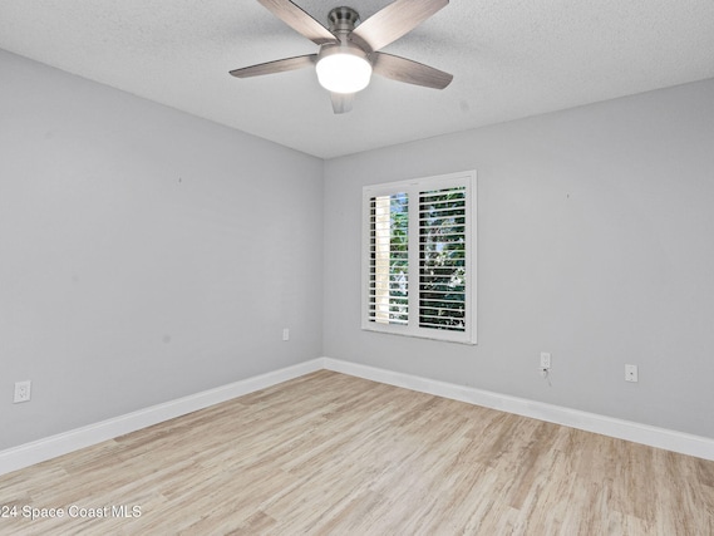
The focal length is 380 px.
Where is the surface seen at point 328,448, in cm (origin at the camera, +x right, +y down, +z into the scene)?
(-19, 122, 258)

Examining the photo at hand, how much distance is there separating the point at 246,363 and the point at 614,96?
12.3 feet

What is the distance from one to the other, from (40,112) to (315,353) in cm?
316

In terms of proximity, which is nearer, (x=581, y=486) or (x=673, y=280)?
(x=581, y=486)

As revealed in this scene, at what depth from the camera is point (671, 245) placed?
2.51 m

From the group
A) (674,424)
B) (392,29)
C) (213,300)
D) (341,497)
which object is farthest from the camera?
(213,300)

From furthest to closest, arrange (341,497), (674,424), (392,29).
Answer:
1. (674,424)
2. (341,497)
3. (392,29)

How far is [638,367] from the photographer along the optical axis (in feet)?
8.62

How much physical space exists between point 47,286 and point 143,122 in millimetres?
1352

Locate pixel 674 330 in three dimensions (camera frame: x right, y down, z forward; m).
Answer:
(2.15, 0.42, 2.50)

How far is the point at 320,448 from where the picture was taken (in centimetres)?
258

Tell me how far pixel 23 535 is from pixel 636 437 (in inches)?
140

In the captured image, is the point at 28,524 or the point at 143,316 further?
the point at 143,316

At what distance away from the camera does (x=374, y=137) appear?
12.3 feet

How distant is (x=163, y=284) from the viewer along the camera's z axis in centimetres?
311

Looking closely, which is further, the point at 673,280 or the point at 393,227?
the point at 393,227

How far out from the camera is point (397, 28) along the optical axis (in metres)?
1.64

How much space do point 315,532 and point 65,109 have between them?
9.68 ft

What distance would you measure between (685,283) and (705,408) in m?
0.82

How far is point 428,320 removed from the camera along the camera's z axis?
12.1ft

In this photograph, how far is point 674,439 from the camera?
8.10ft

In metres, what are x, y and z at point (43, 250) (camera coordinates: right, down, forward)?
(-1.97, -0.11, 2.49)

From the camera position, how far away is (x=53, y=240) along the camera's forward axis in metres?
2.54
